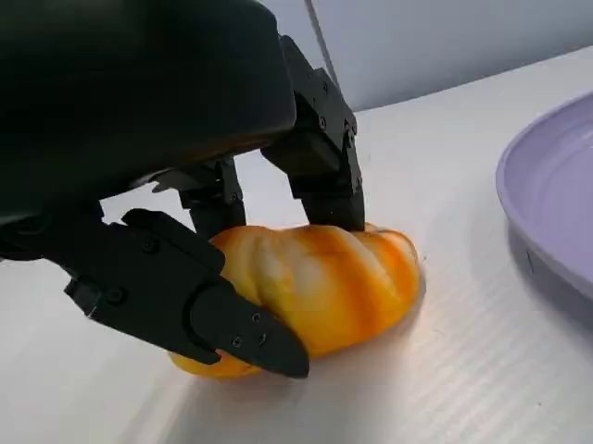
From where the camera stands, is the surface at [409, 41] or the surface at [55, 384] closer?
The surface at [55, 384]

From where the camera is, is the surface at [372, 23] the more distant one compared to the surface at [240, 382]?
Yes

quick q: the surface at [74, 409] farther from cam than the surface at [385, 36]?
No

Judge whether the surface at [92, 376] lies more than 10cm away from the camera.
Yes

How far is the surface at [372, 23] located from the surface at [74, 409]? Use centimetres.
41.5cm

